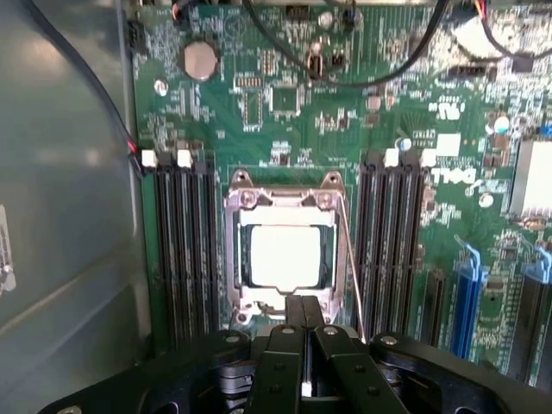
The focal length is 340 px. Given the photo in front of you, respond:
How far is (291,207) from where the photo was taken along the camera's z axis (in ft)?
0.68

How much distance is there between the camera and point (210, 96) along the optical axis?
200 mm

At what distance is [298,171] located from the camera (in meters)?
0.21

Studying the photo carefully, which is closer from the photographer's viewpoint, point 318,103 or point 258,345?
point 258,345

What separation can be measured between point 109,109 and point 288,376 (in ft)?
0.54

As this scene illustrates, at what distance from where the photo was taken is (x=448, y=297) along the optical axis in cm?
22.1

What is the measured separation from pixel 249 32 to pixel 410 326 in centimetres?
21.0

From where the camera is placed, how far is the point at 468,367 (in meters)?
0.09

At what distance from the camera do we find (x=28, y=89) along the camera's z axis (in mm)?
124

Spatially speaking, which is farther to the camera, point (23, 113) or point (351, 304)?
point (351, 304)

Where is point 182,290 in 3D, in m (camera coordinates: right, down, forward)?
(-0.062, 0.052, 0.224)

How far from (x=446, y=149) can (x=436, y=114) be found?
22mm

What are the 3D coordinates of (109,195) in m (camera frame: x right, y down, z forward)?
(-0.090, -0.008, 0.183)

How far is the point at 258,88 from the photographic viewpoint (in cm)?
19.8

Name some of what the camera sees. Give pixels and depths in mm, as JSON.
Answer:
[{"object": "green motherboard", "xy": [284, 96], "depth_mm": 198}, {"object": "cpu", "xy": [284, 256], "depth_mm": 211}]

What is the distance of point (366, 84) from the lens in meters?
0.18

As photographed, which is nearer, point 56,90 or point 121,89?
point 56,90

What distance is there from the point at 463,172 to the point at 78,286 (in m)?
0.22
